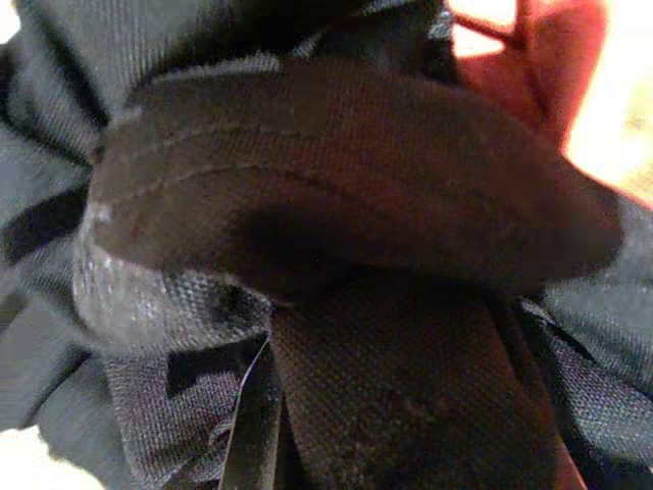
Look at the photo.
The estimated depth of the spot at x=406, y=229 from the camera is 2.7 inches.
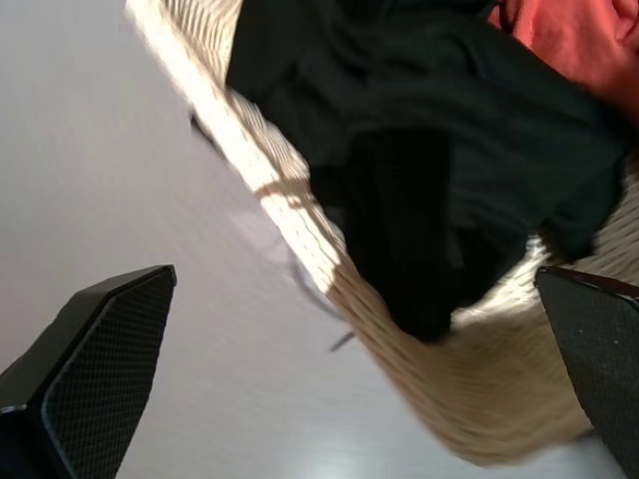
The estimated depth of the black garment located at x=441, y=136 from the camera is 7.9 inches.
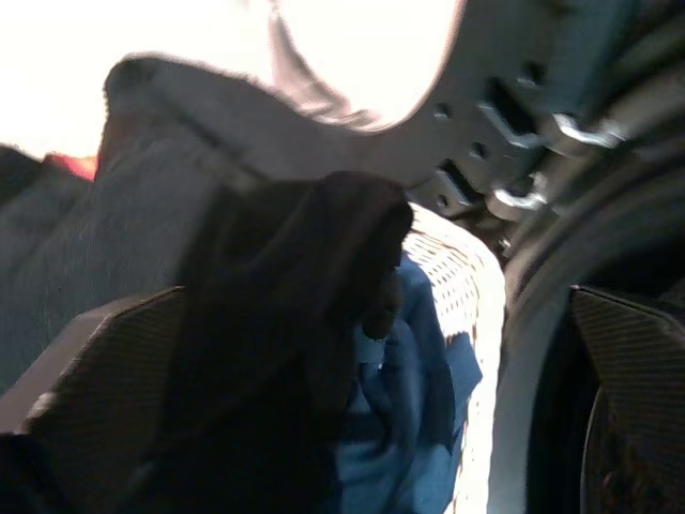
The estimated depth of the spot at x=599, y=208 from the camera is 8.3 inches.
